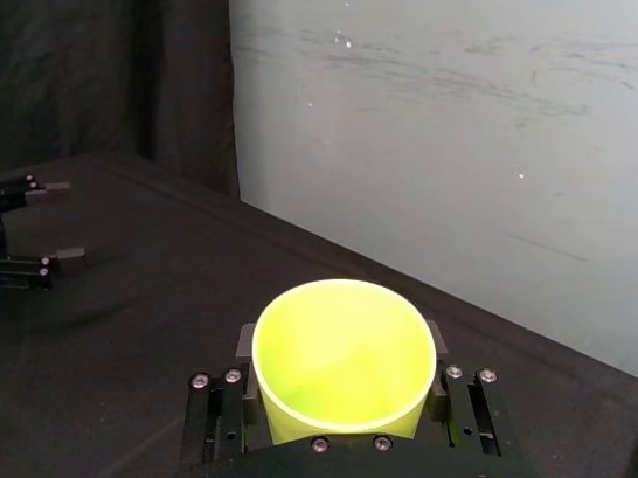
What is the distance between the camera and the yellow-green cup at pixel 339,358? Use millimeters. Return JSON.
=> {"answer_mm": 189}
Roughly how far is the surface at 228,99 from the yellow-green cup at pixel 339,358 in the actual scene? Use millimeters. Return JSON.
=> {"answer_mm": 722}
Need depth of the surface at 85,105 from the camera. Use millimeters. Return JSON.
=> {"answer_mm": 751}
